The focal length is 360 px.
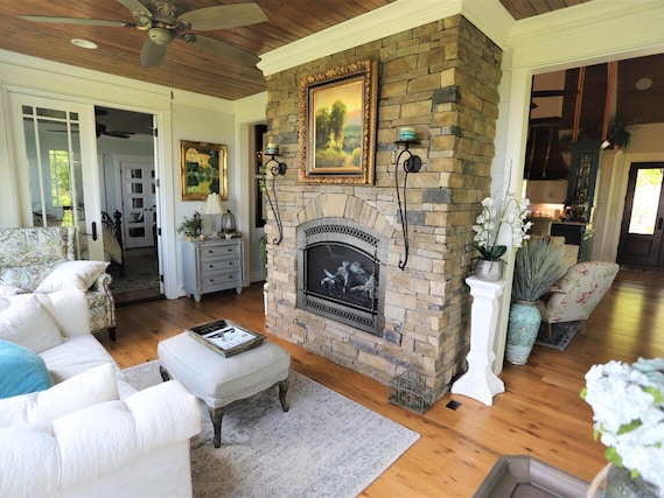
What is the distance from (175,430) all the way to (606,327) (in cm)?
473

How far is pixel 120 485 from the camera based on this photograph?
46.3 inches

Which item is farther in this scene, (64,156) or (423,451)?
(64,156)

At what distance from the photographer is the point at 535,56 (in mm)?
2571

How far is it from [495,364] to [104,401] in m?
2.72

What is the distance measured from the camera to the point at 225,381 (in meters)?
2.12

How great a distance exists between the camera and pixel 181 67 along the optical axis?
3.79 metres

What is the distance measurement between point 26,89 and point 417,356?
4.57 m

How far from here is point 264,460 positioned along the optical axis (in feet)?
6.71

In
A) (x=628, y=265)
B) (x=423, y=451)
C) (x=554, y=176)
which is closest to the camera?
(x=423, y=451)

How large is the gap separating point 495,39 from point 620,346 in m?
3.20

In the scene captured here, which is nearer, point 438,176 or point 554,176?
point 438,176

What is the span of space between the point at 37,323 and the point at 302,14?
2760 mm

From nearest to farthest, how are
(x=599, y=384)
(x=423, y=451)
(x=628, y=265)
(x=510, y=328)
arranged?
(x=599, y=384) → (x=423, y=451) → (x=510, y=328) → (x=628, y=265)

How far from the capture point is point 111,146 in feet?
25.2

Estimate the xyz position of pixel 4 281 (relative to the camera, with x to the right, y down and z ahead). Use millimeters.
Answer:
(-3004, 299, 3339)

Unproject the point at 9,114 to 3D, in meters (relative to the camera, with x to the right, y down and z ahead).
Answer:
(-3.24, -1.35, 3.67)

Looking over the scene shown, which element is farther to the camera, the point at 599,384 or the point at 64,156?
the point at 64,156

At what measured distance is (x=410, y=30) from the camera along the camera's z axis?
2495 mm

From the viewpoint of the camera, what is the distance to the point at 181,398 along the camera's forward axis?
4.17ft

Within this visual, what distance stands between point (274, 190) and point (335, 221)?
0.87 meters

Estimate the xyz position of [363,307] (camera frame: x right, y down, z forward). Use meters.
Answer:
(0.27, 0.49, 3.03)

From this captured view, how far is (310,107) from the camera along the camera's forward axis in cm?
312
